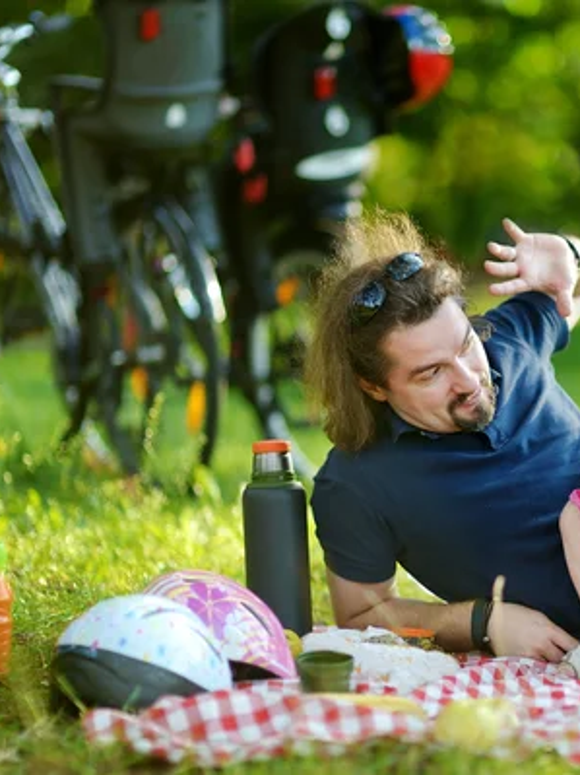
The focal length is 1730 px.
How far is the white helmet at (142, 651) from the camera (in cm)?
320.7
